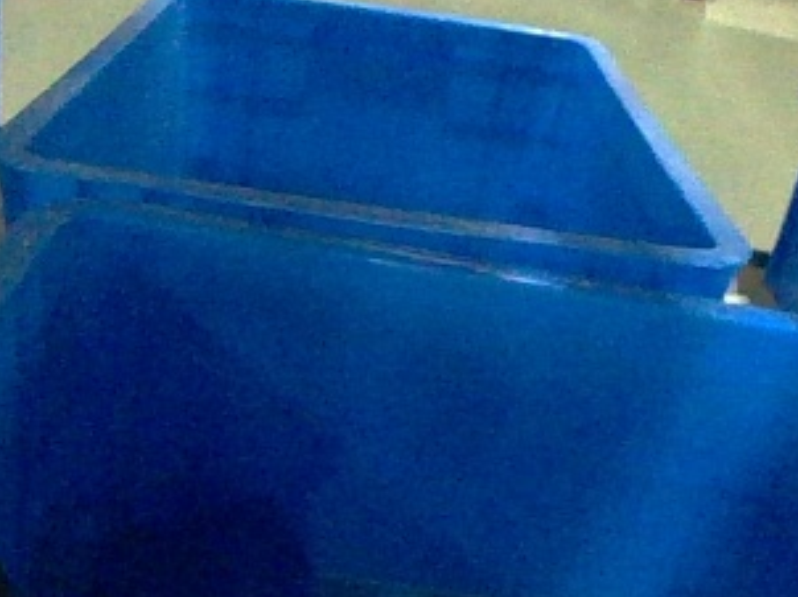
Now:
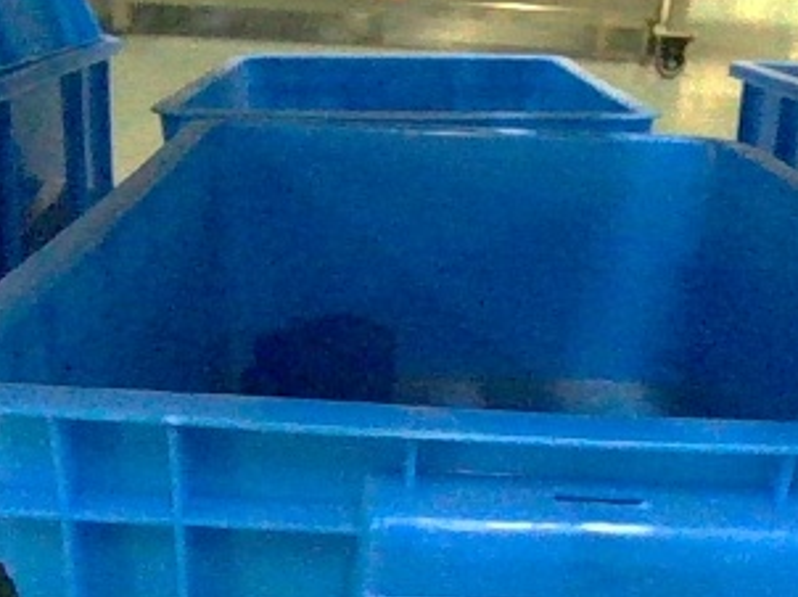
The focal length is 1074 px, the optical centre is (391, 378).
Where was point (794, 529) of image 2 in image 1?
out of view
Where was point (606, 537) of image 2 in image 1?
out of view
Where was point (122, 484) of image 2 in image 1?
out of view
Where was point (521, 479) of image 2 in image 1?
out of view
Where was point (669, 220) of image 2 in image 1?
[734, 432]
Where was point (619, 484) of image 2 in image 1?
out of view
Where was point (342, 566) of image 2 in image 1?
out of view
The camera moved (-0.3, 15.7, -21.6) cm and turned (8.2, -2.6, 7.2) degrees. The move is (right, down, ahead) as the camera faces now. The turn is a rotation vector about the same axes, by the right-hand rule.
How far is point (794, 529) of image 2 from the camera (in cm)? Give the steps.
In image 1: out of view, so can't triangulate
Estimated depth ~ 23.1 cm
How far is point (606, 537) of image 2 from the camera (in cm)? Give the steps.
In image 1: out of view, so can't triangulate
Estimated depth ~ 23.0 cm
